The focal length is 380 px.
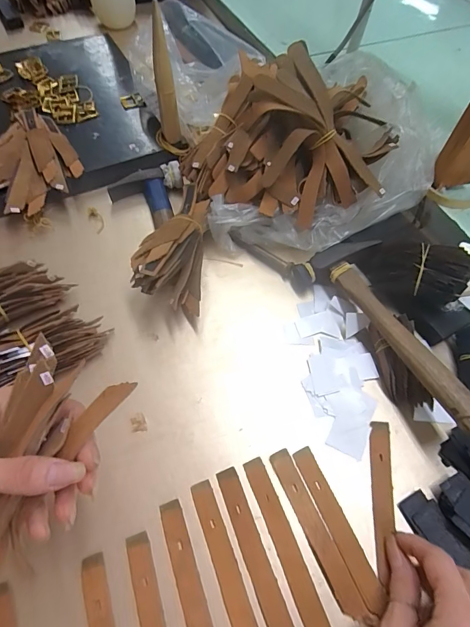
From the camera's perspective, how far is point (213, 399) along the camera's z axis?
0.349 meters

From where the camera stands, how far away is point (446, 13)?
2.386 ft

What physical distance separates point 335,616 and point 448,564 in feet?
0.296

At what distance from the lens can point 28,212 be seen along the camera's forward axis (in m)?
0.426

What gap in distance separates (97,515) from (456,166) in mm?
485

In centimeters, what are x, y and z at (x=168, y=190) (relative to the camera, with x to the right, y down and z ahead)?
(-8.2, -15.5, 47.3)

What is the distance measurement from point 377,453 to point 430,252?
0.194 meters

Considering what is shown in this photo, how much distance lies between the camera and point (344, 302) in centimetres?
39.5

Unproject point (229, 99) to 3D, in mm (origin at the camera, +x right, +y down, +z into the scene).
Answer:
(-6, -252, 438)

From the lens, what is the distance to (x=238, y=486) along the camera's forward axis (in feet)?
1.032

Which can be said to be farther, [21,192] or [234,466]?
[21,192]

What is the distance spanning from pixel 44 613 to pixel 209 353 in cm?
22.0

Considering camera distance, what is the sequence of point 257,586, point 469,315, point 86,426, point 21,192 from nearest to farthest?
point 86,426 → point 257,586 → point 469,315 → point 21,192

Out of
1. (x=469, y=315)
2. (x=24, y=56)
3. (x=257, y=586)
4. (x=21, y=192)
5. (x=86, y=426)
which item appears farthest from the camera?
(x=24, y=56)

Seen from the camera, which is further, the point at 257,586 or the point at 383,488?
the point at 383,488

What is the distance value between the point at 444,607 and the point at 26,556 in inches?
11.05

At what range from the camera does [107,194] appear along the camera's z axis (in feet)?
1.514

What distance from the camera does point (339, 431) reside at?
339 mm

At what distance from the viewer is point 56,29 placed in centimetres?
62.0

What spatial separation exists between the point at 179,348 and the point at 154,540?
0.157m

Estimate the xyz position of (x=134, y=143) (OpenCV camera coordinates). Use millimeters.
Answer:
(-126, -213, 474)

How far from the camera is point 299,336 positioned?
382mm

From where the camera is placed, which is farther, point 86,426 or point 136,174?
point 136,174
